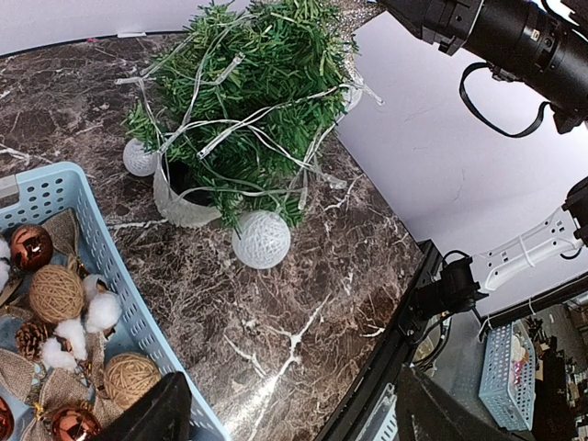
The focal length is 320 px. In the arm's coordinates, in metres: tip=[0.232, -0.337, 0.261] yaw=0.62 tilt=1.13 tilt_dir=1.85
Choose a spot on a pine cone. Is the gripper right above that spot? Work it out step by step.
Pine cone: at (33, 333)
Where the gripper would land: (149, 394)
Error right in the image ~ -0.121 m
Error up in the image ~ 0.027 m
Image right, in the arm's axes = (cos(yaw), sin(yaw)) = (cos(0.62), sin(0.62)) = (0.814, 0.581)
Image up, in the arm's axes = (-sin(yaw), cos(yaw)) = (-0.581, 0.814)
Move = error right * image right + error up * image up = -0.121 * (0.814, 0.581) + 0.027 * (-0.581, 0.814) = (-0.114, -0.048) m
Goal = tip + move = (0.232, -0.337) + (-0.114, -0.048) = (0.118, -0.385) m
Length of the move = sqrt((-0.114)**2 + (-0.048)**2) = 0.124 m
Lined up (within 0.02 m)? 0.124 >= 0.02, so no
